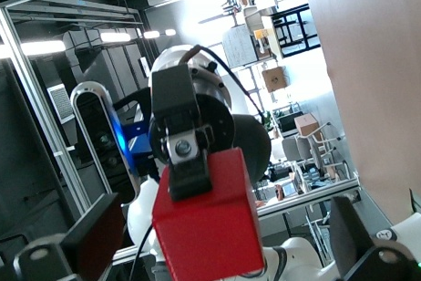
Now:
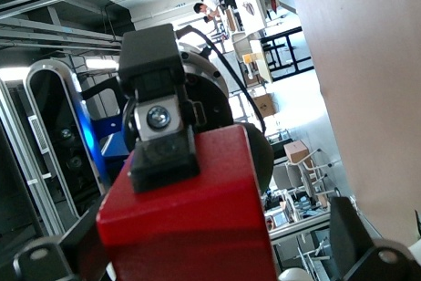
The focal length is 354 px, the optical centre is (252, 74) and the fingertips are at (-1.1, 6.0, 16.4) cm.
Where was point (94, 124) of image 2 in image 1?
[124, 128]
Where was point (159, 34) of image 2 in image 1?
[179, 76]
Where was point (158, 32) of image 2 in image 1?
[178, 73]
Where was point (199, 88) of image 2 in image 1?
[207, 105]
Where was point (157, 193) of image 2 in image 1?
[186, 202]
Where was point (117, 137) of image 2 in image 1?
[141, 138]
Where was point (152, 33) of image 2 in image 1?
[174, 75]
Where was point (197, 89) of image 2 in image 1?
[205, 106]
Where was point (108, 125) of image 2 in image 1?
[135, 129]
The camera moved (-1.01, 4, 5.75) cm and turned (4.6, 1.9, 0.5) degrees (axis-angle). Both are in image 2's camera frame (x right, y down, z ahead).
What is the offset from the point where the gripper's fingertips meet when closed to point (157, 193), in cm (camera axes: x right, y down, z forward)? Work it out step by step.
Match in image 1: (186, 202)
Lens distortion: small
Corrected for the turn = (186, 202) rotated by (-4.6, -1.9, -0.5) degrees = (173, 237)
Disparity in y = 237 − 193 = 44 px
Pixels from centre = 237 − 74 = 163 px
Depth = (focal length × move down − pixels from centre × move ahead) / disparity = (354 × 4 − 163 × 5.75) / 44 = (1416 − 937.25) / 44 = 478.75 / 44 = 10.9 cm
Right of the camera = (x − centre x) × depth / focal length = (157 − 252) × 10.9 / 354 = -2.9 cm
Down from the camera = (y − centre y) × depth / focal length = (193 − 74) × 10.9 / 354 = 3.7 cm
From the fingertips = (right, down, depth) − fingertips = (-2.9, 3.7, 10.9) − (-1.1, 6.0, 16.4) = (-1.8, -2.3, -5.5) cm
Between the fingers? no
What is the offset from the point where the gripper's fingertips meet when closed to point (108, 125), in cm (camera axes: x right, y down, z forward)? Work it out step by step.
Match in image 1: (135, 129)
Lens distortion: small
Corrected for the turn = (135, 129) rotated by (-4.6, -1.9, -0.5) degrees = (120, 160)
Disparity in y = 160 − 125 = 35 px
Pixels from centre = 160 − 74 = 86 px
Depth = (focal length × move down − pixels from centre × move ahead) / disparity = (354 × 4 − 86 × 5.75) / 35 = (1416 − 494.5) / 35 = 921.5 / 35 = 26.3 cm
Right of the camera = (x − centre x) × depth / focal length = (108 − 252) × 26.3 / 354 = -10.7 cm
Down from the camera = (y − centre y) × depth / focal length = (125 − 74) × 26.3 / 354 = 3.8 cm
From the fingertips = (right, down, depth) − fingertips = (-10.7, 3.8, 26.3) − (-1.1, 6.0, 16.4) = (-9.6, -2.2, 9.9) cm
Between the fingers? no
